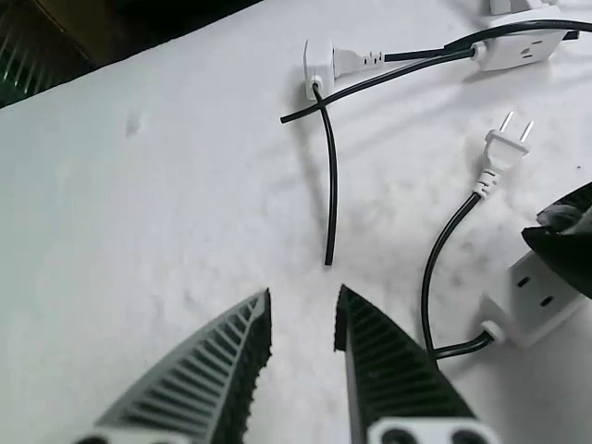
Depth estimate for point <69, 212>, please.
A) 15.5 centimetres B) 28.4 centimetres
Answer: B
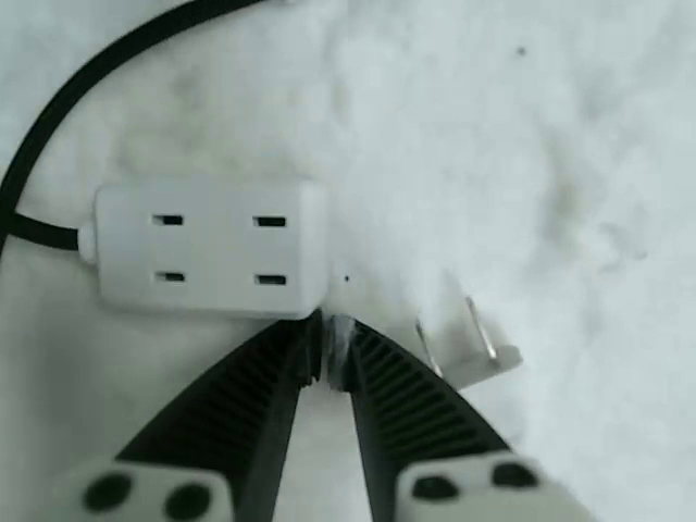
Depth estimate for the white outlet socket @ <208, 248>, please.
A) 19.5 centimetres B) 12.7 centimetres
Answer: B
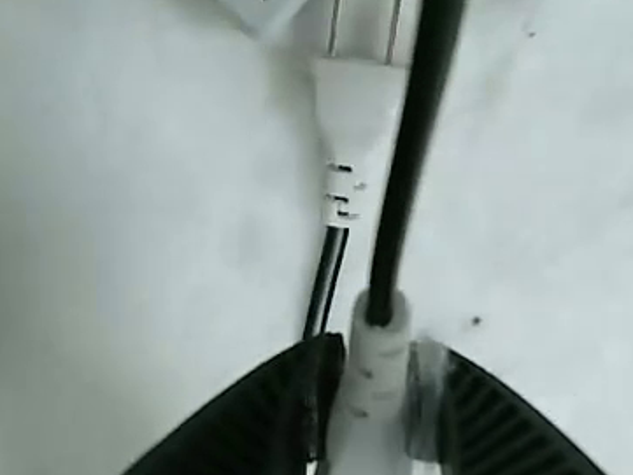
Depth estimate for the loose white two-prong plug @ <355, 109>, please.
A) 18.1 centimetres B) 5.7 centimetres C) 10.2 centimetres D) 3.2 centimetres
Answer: A
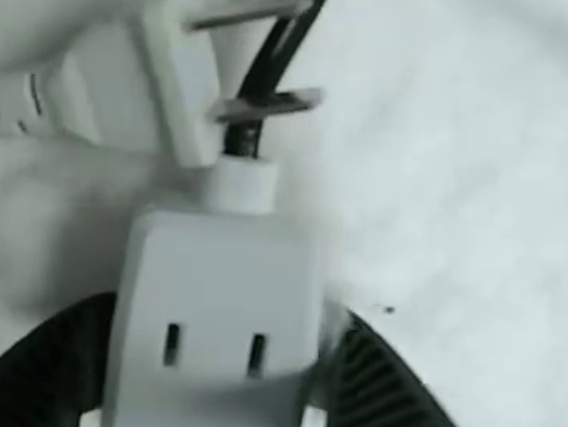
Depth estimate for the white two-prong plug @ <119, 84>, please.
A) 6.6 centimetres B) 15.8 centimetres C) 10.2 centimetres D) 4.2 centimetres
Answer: C
